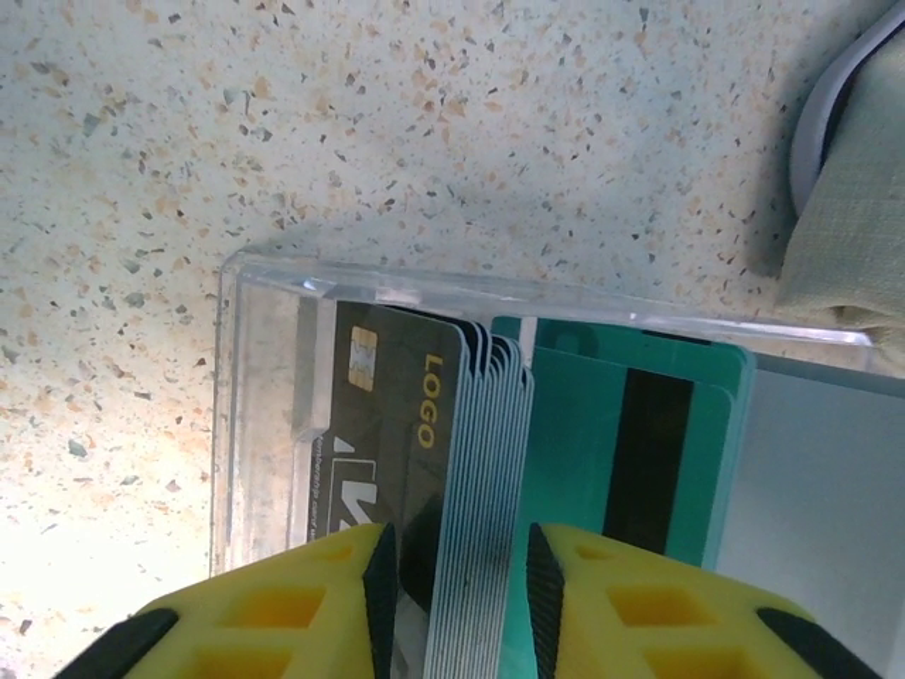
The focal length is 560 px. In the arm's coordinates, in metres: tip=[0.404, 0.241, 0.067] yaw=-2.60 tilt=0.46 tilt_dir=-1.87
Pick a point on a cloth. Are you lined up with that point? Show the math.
Cloth: pixel (843, 269)
Going straight down, the gripper lands at: (462, 550)
Error right in the picture ≈ 0.113 m
Error up in the picture ≈ 0.045 m
Picture right, in the arm's axes = (cos(yaw), sin(yaw)) = (cos(-2.60), sin(-2.60)) = (-0.857, -0.516)
Picture up, in the arm's axes = (-sin(yaw), cos(yaw)) = (0.516, -0.857)
Move = error right · picture right + error up · picture up = 0.113 · (-0.857, -0.516) + 0.045 · (0.516, -0.857) = (-0.074, -0.097) m
New position = tip + move = (0.404, 0.241) + (-0.074, -0.097) = (0.330, 0.144) m
Length of the move = √((-0.074)² + (-0.097)²) = 0.122 m
Lined up (within 0.02 m)? 0.122 ≥ 0.02, so no
